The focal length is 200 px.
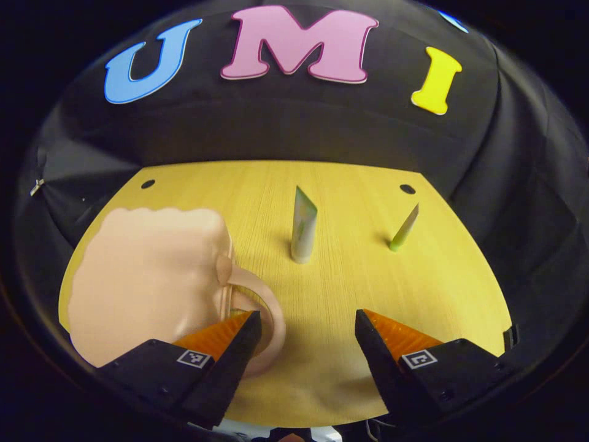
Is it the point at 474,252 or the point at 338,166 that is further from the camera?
the point at 338,166

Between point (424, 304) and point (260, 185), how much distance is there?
0.510m

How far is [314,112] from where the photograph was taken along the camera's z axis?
0.470 metres

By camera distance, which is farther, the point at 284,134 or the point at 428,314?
the point at 284,134

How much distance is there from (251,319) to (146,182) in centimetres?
67.0

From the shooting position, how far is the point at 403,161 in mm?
617

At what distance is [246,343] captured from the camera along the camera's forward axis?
100 millimetres

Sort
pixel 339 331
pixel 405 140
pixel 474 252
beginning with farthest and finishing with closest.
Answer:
pixel 405 140 → pixel 474 252 → pixel 339 331

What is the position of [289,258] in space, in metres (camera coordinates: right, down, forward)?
(-0.009, 0.078, 0.358)

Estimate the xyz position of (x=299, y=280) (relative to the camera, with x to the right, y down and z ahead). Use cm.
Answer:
(0.7, 11.5, 32.3)

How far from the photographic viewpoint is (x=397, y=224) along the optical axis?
441mm

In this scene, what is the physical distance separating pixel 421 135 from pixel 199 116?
2.323 feet

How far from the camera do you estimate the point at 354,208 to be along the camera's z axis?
478 mm

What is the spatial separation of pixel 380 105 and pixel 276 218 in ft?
1.545

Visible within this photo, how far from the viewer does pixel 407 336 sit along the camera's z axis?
0.084 meters

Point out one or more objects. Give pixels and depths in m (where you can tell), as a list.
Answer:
- thin green tube [404, 228]: 0.333 m
- small pale pink suitcase [144, 276]
- taller white-green tube [304, 227]: 0.282 m
- yellow table [346, 294]: 0.304 m

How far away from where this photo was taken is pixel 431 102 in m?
0.391

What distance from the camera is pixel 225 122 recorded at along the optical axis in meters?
0.480
